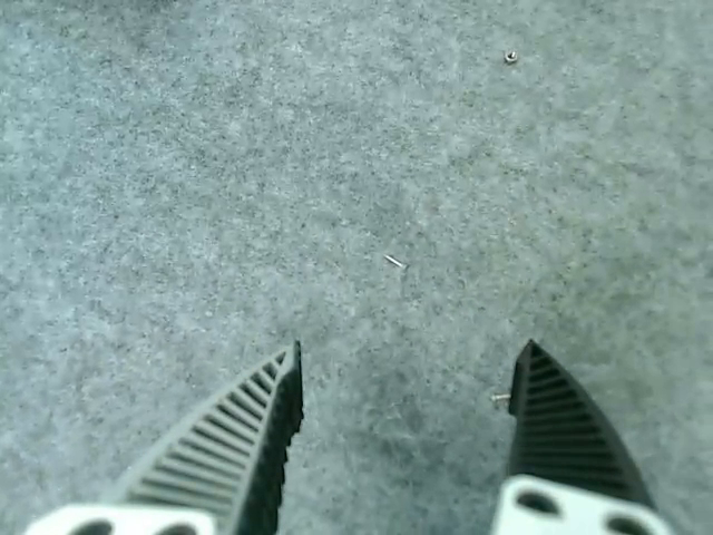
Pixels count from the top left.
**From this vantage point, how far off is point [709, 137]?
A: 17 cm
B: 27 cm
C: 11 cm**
A

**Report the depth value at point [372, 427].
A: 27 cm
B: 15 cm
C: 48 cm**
B

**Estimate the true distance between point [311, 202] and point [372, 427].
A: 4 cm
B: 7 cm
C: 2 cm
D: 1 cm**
B

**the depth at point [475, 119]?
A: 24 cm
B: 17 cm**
B

